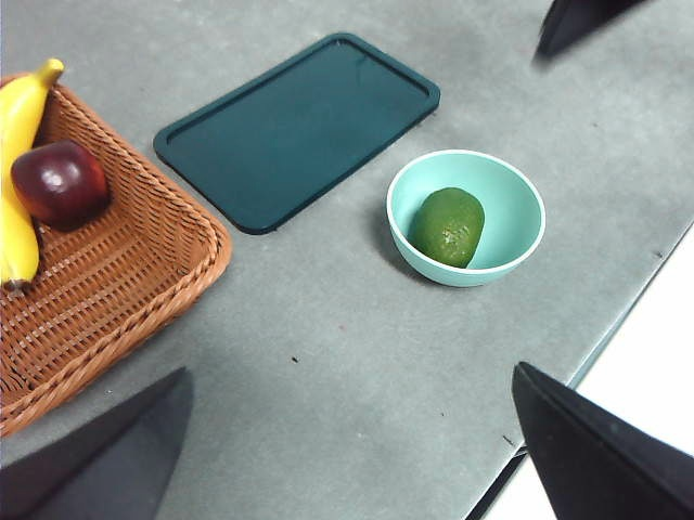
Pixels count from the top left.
From the fingertips, the distance to the basket located at (103,282) comes to 32.7 cm.
The forward offset of the dark round fruit located at (59,183) from the gripper's fingertips along the tool axis is 25.9 cm.
Going by the hand-eye camera, the hand must shift toward the flat dark tray located at (297,128) up.
Of the avocado located at (447,226) and the banana located at (18,117), the manipulator's fingertips sit nearer to the avocado.
The arm's lateral step to align the jaws with the dark round fruit located at (59,183) is 22.1 cm to the left.
Along the tool axis, the flat dark tray located at (297,128) sits beyond the tool tip by 40.3 cm.
